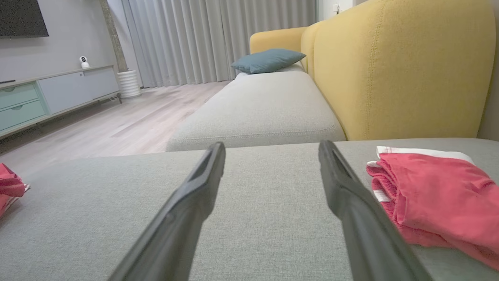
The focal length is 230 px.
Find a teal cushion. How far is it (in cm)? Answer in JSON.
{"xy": [267, 61], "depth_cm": 171.9}
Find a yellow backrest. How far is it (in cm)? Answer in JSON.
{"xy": [405, 46], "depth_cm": 50.3}
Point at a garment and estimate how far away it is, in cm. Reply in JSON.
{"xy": [451, 210], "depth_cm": 21.9}
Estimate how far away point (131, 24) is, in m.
3.66
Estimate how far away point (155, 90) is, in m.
3.58
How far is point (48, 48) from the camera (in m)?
2.38
